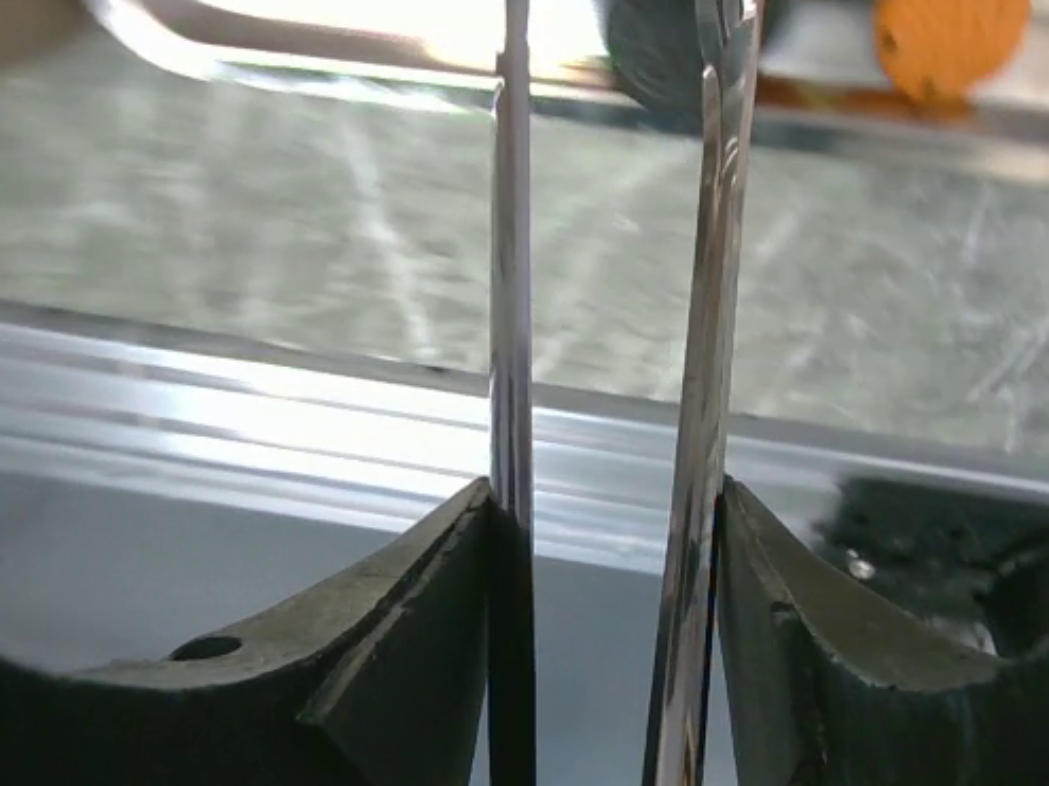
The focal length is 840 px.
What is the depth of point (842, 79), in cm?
24.8
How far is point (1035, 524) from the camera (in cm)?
33.4
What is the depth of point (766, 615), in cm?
8.8
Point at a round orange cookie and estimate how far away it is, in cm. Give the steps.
Pixel: (952, 9)
Edge pixels: (876, 18), (1028, 18)
Size in the image = 1028 - 876 = 152 px
True size ≈ 4.1 cm
Depth = focal length · true size / size in the image = 840 · 4.1 / 152 = 22.7 cm
